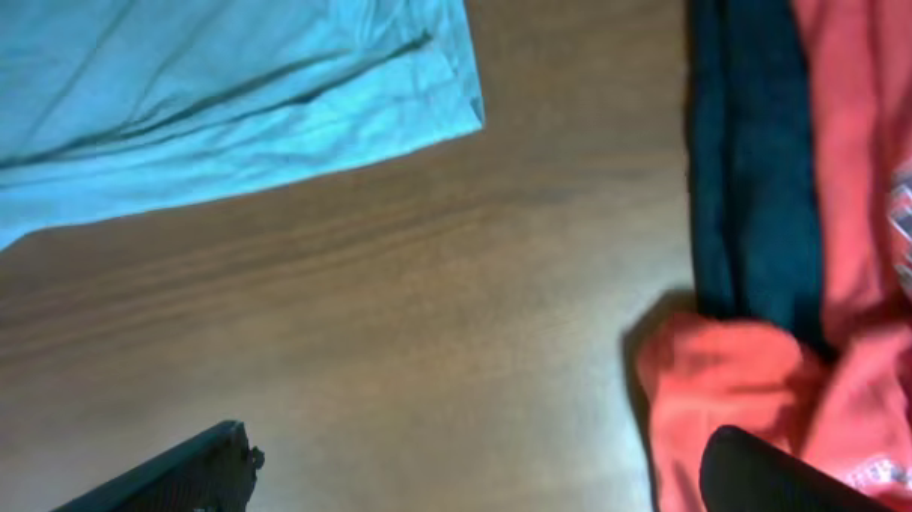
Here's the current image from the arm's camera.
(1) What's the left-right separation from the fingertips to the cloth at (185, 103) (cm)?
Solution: Left 16.7 centimeters
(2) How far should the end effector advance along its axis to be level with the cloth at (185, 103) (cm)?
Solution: 21.6 centimeters
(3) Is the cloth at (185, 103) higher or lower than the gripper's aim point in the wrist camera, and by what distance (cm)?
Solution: Up 4.3 centimeters
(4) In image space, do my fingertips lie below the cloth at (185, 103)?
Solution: Yes
